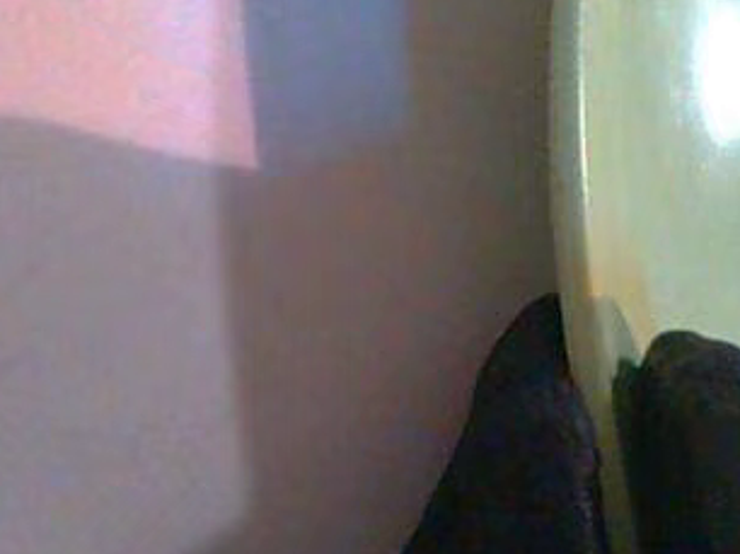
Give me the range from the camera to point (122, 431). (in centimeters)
about 7.7 centimeters

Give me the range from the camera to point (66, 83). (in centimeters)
about 8.1 centimeters

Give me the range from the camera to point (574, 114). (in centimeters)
about 8.6 centimeters

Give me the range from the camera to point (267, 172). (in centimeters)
about 8.9 centimeters

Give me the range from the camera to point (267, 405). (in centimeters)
about 8.4 centimeters

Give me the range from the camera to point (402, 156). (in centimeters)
about 9.8 centimeters

